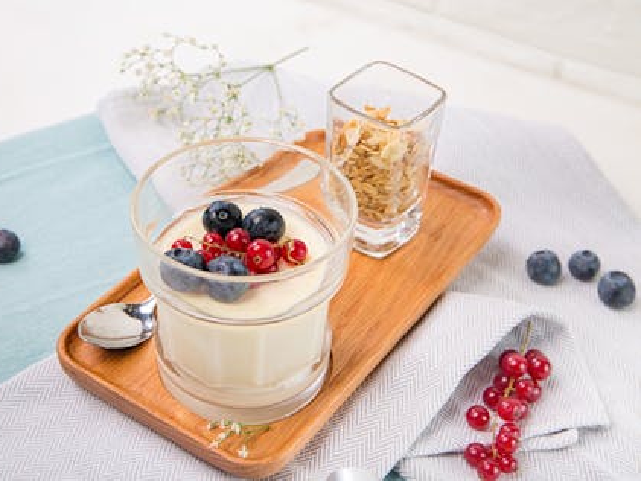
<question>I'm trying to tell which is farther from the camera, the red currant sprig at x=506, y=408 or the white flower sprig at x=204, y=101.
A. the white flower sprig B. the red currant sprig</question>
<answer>A</answer>
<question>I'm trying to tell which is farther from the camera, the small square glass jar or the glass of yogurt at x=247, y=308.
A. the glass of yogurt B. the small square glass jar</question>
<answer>B</answer>
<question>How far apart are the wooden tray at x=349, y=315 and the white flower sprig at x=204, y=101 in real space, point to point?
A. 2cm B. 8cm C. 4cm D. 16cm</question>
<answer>D</answer>
